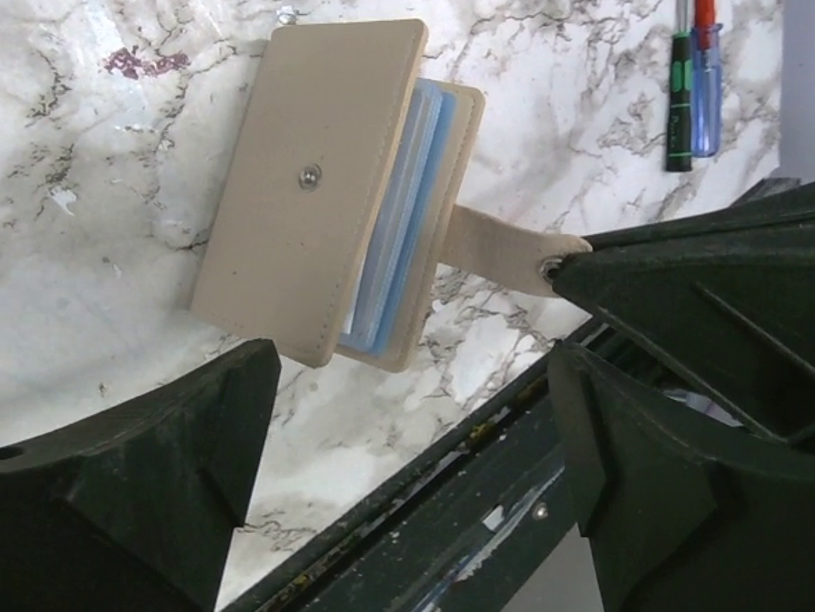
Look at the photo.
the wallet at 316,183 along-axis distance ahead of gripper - 2.1 inches.
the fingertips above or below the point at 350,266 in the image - Below.
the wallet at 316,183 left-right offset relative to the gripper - Left 1.2 inches.
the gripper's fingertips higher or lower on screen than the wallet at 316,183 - Lower.
